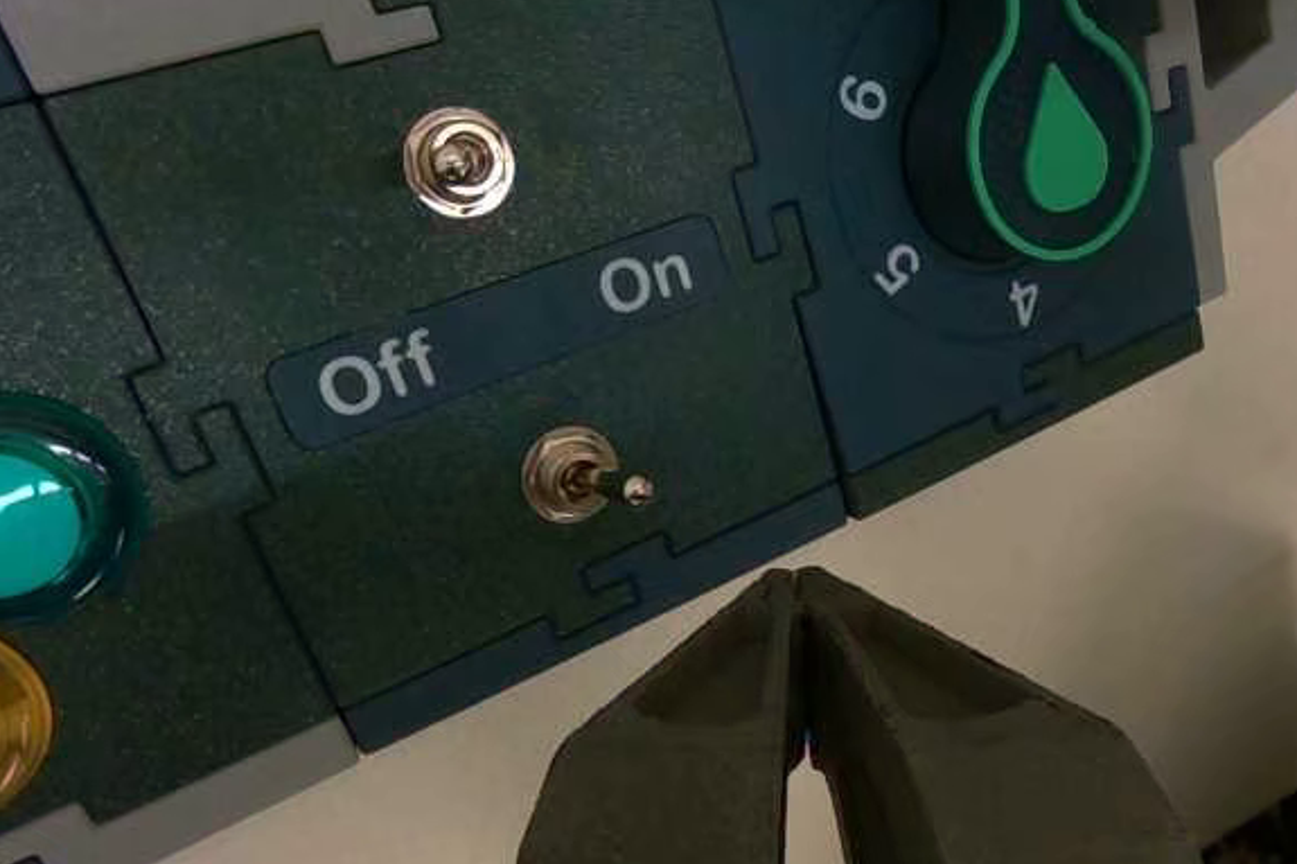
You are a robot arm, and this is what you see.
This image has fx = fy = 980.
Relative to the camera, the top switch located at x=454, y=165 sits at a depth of 5.9 inches.
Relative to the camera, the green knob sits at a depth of 6.7 inches.
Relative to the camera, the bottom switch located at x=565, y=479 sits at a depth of 6.5 inches.
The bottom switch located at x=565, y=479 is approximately 0.7 inches in width.
